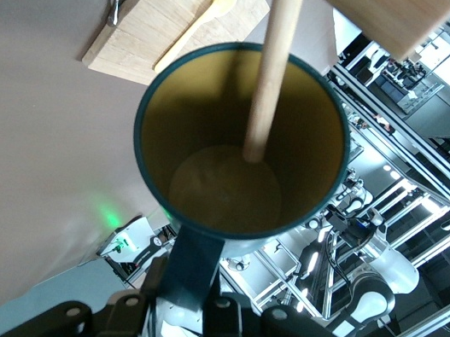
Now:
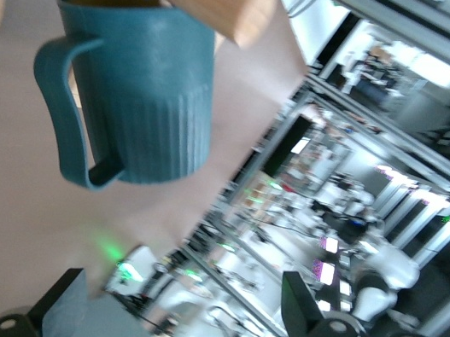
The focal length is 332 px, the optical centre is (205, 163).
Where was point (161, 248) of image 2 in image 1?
[158, 221]
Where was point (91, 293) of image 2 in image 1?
[86, 257]
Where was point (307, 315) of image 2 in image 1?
on the gripper
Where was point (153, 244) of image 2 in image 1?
[152, 216]
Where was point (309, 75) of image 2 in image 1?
[336, 65]
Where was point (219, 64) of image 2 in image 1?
hidden
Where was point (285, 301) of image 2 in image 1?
on the gripper
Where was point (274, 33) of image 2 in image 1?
[313, 17]
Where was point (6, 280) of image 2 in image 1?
[4, 239]
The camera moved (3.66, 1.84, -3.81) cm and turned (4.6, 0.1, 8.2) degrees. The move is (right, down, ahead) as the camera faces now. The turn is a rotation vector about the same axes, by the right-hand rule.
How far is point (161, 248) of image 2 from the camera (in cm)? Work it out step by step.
Match in image 1: (158, 221)
Lens distortion: small
Corrected for the turn = (158, 221) rotated by (-4.6, -0.1, -8.2) degrees = (167, 255)
Shift in y = 255 - 248 = 7 px, too small to triangulate
Estimated depth: about 160.3 cm
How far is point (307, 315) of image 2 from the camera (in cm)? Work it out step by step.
Match in image 1: it moves with the camera, so can't triangulate
Estimated depth: about 11.4 cm
